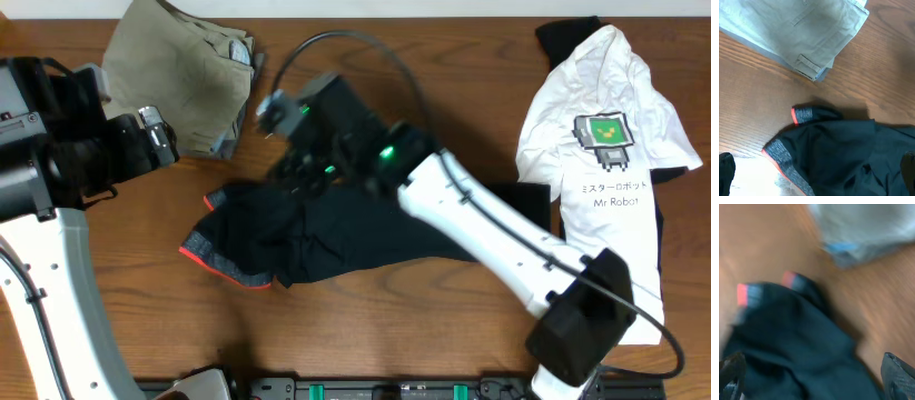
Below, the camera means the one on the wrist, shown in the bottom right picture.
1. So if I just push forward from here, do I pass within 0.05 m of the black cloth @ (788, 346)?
No
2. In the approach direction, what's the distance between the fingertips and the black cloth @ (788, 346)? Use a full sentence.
The forward offset of the black cloth @ (788, 346) from the gripper's fingertips along the gripper's pointing direction is 0.137 m.
